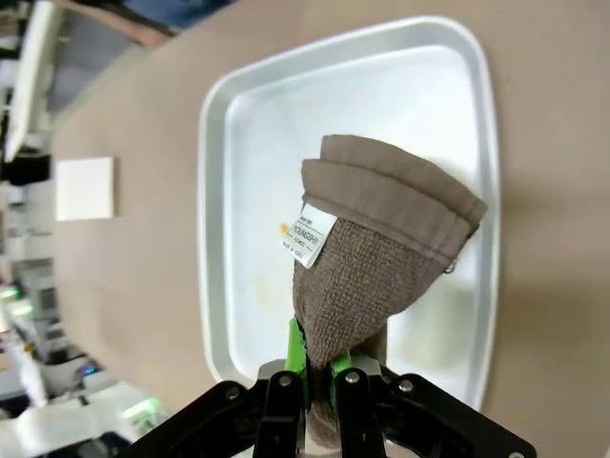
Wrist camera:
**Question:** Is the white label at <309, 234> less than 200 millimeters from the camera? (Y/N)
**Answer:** Y

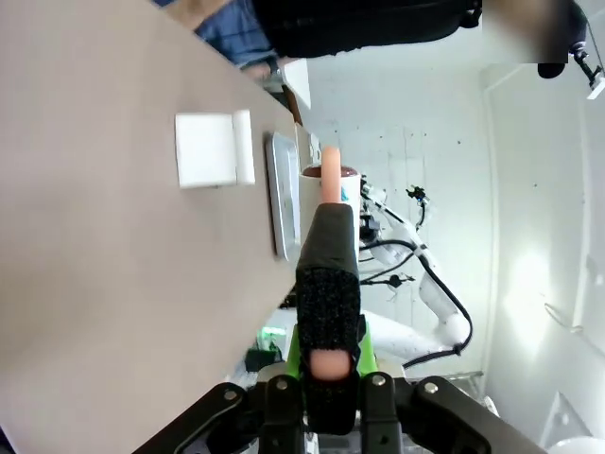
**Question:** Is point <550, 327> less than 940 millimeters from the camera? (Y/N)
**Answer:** N

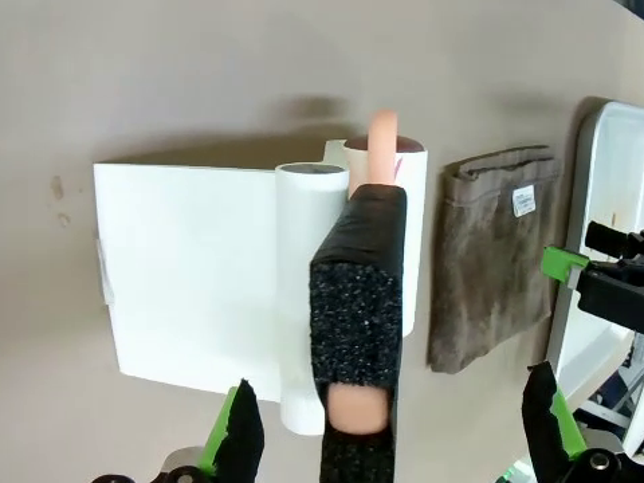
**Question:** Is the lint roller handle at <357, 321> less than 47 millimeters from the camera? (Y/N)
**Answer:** N

